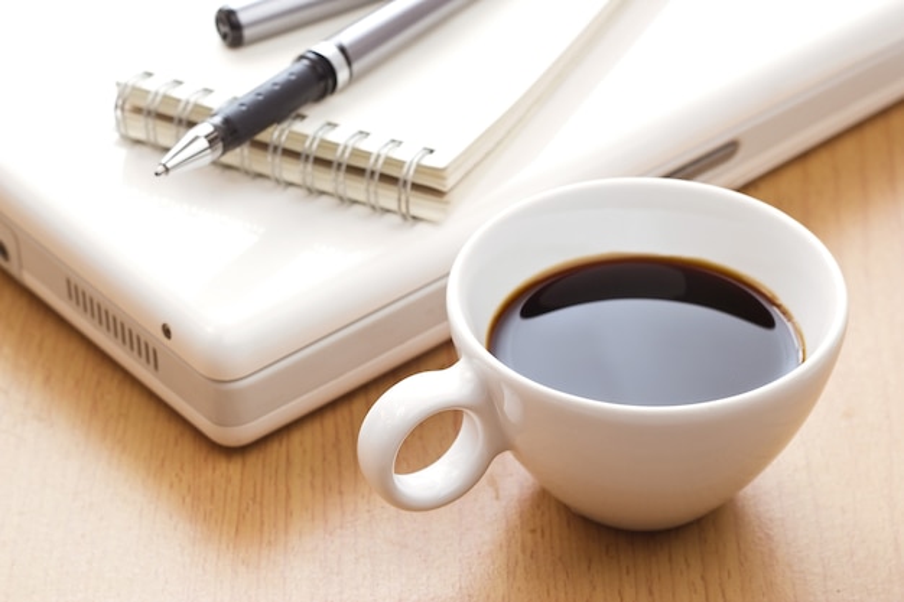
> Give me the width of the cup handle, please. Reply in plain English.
I'd estimate 3.3 centimetres.
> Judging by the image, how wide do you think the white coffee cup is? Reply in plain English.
That'd be about 8.0 centimetres.
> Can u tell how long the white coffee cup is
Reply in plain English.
Estimated 11.5 centimetres.
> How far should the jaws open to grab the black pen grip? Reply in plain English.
About 1.1 centimetres, judging by the image.
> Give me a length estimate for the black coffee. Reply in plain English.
I'd say 7.2 centimetres.
